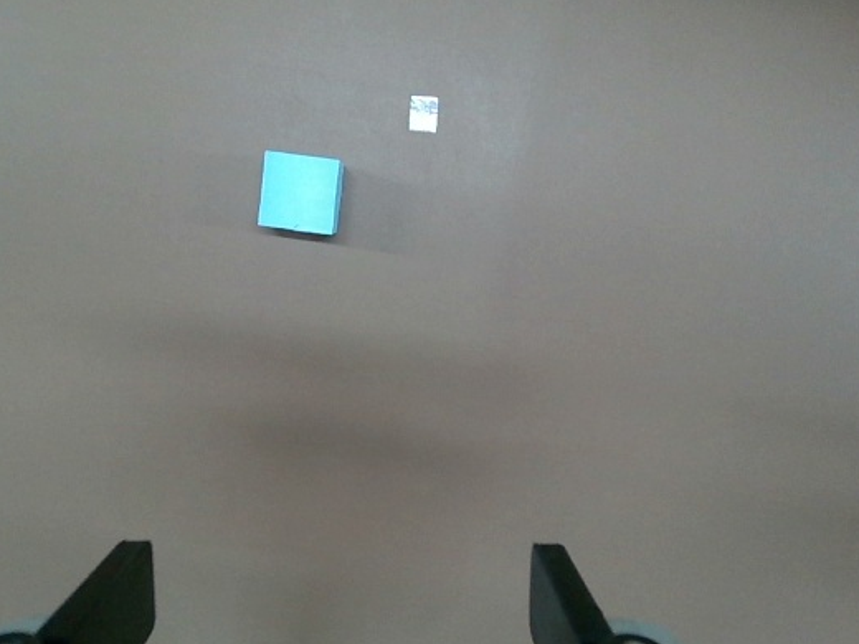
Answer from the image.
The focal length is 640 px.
the blue block depth along approach from the gripper tips: 38.0 cm
gripper centering move for the blue block: 6.0 cm left, 13.7 cm up
